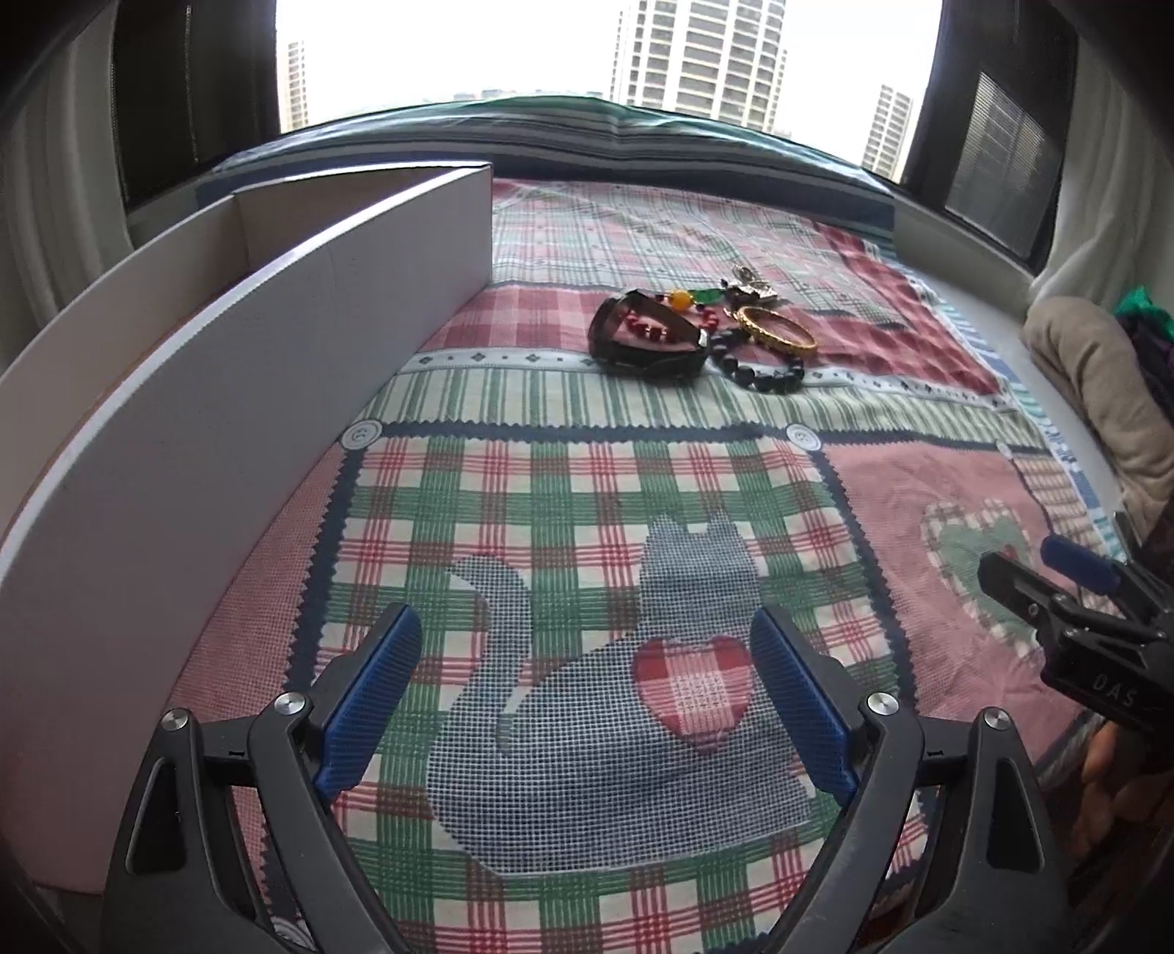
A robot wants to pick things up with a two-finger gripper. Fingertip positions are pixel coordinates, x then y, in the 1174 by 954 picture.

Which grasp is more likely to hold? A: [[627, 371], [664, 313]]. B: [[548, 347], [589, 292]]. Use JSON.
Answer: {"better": "A", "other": "misses"}

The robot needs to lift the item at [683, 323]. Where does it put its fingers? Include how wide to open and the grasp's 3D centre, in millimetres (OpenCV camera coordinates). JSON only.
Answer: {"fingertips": [[583, 327], [722, 357]], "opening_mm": 90, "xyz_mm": [44, -90, 271]}

